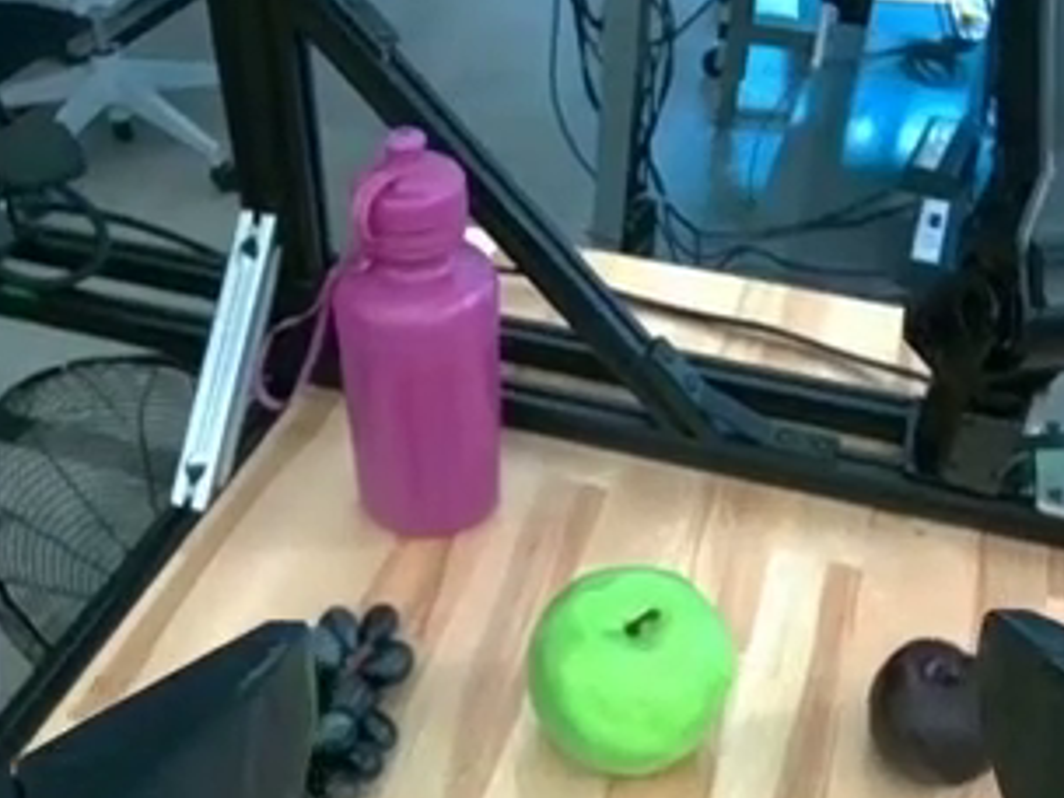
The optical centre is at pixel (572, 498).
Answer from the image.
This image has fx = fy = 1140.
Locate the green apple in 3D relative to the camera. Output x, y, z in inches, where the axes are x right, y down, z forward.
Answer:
0.9, 2.7, 16.7
